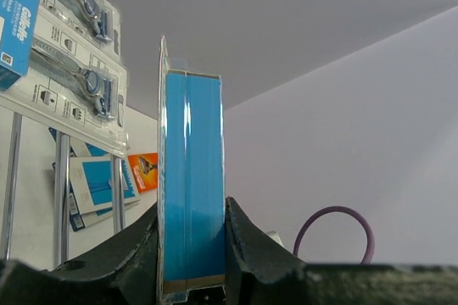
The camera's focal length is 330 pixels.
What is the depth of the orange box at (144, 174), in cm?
91.9
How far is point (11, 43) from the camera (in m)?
0.205
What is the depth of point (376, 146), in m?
0.926
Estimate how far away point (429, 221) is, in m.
0.840
